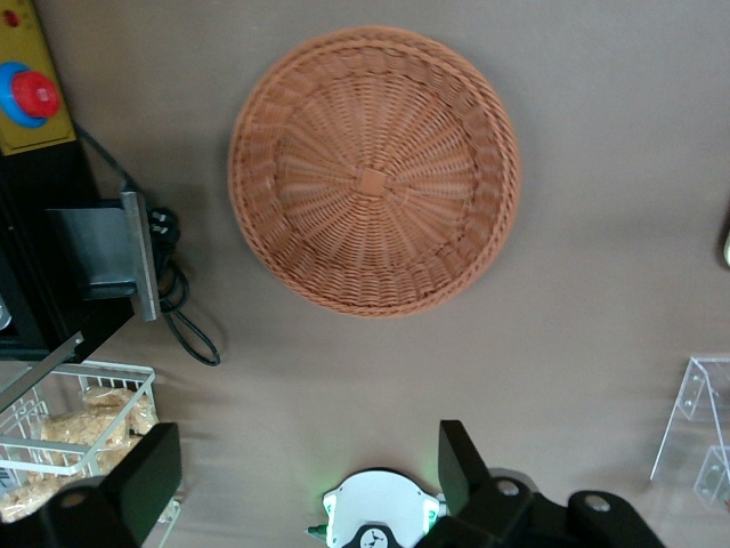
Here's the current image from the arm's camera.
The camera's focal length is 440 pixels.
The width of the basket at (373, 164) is 288mm.
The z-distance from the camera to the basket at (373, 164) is 473mm.
